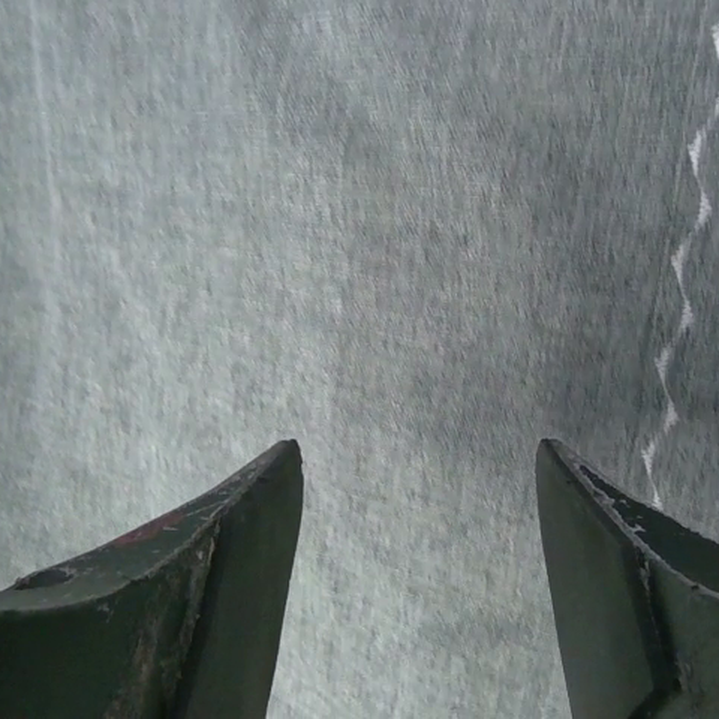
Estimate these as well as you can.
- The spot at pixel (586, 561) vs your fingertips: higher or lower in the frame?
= lower
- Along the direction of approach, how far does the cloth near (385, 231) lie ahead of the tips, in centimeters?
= 6.4
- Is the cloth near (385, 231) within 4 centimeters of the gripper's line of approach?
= yep
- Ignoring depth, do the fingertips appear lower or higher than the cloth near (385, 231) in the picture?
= lower
